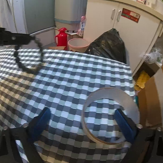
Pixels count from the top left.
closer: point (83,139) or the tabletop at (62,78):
Point (83,139).
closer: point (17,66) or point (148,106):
Point (148,106).
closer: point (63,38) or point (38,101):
Point (38,101).
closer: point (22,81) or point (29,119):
Point (29,119).
